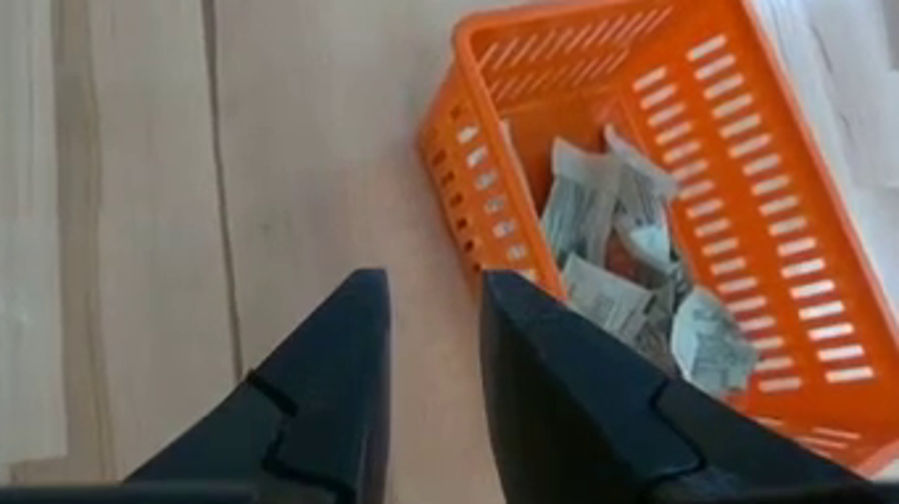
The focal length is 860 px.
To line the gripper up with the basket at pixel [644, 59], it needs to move 0.08 m to the right.
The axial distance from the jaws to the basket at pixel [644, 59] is 0.20 m.
